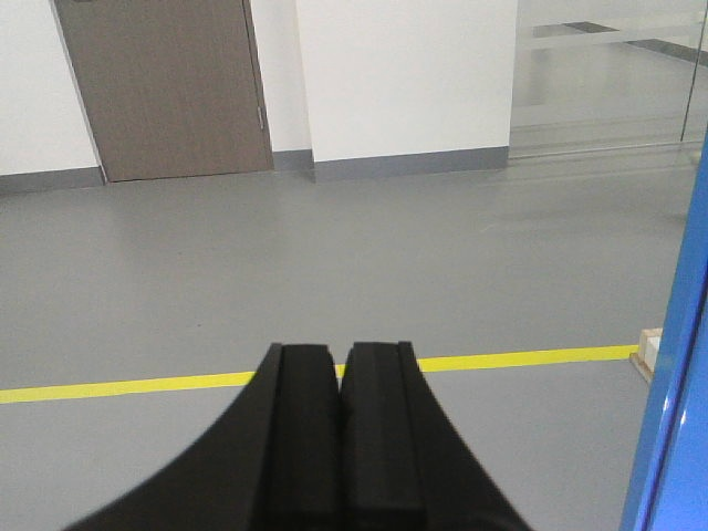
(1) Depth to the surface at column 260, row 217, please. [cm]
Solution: 234.9 centimeters
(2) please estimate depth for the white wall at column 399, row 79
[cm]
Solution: 248.1 centimeters
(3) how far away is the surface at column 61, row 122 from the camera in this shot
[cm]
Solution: 273.8 centimeters
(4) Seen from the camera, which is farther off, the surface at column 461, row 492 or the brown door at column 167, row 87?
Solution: The brown door at column 167, row 87
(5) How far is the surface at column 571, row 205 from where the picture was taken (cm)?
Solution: 220.0 centimeters
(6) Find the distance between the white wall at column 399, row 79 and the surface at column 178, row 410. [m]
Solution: 1.754 meters
